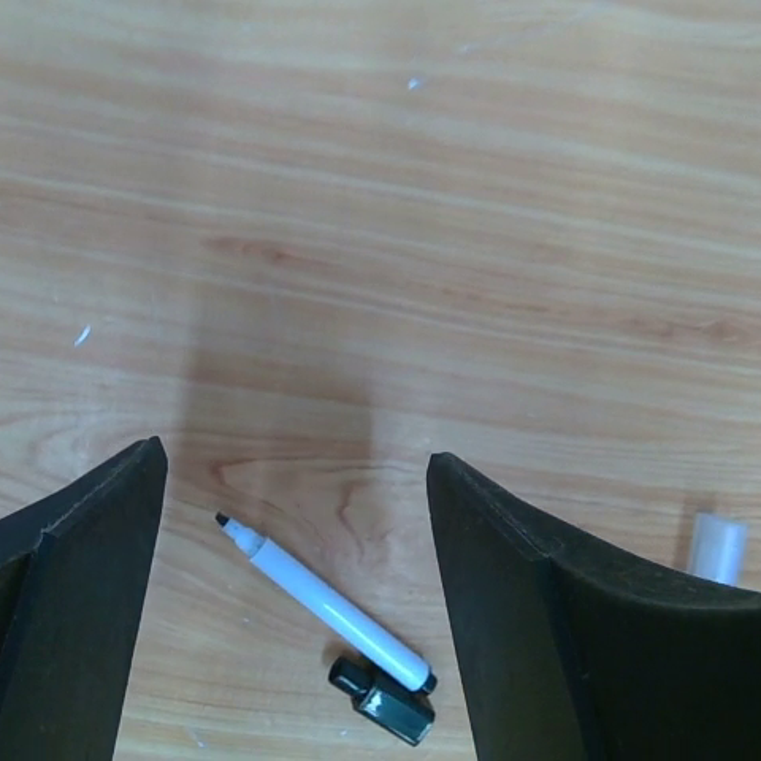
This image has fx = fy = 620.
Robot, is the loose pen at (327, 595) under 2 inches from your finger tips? No.
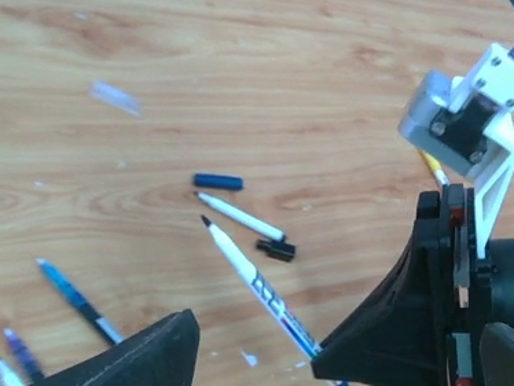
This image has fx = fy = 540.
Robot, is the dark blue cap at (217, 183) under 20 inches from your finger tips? Yes.
